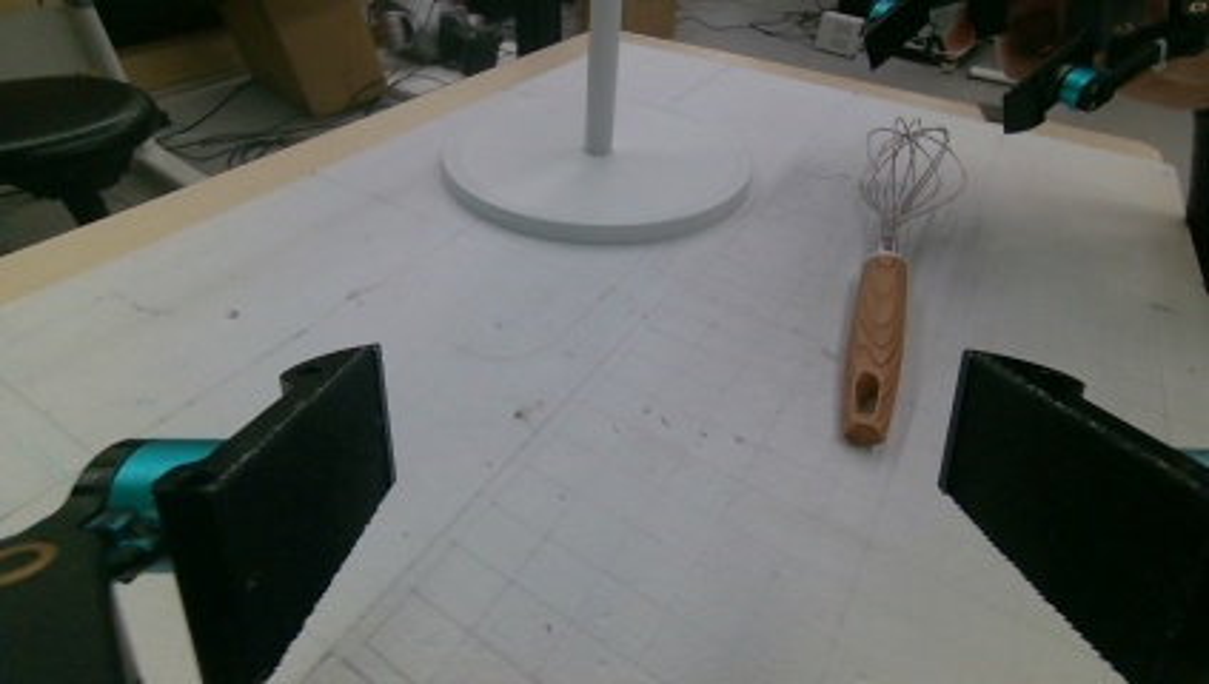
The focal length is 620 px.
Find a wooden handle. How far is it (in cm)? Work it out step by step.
Pixel: (879, 314)
Opposite edges: (848, 346), (902, 351)
Apparent size = √((902 - 848)² + (351 - 346)²) = 54 px
Real size ≈ 2.3 cm
Distance from the camera = focal length · real size / apparent size = 620 · 2.3 / 54 = 26.4 cm
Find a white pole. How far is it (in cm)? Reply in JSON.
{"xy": [603, 81], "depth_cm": 39.3}
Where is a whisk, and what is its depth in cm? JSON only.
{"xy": [908, 189], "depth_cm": 43.5}
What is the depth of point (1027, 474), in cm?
8.0
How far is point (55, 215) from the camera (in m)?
1.558
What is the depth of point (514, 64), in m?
0.615
